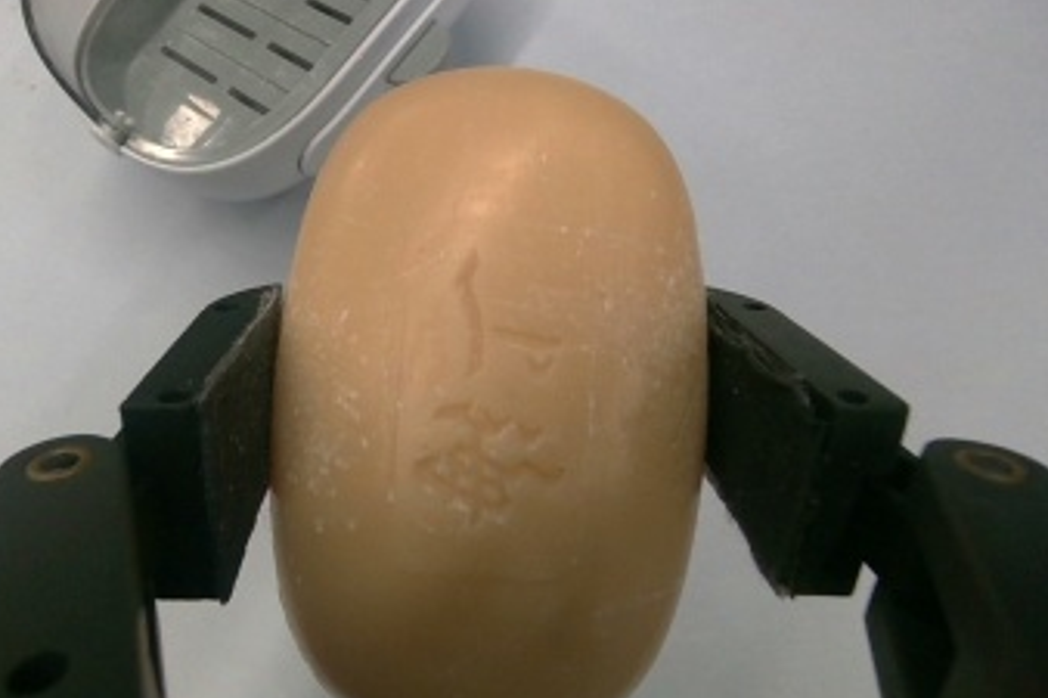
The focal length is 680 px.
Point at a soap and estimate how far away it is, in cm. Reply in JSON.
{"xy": [488, 426], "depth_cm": 7.8}
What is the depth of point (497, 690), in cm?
8.2
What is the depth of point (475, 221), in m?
0.083
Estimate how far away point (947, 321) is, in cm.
19.4
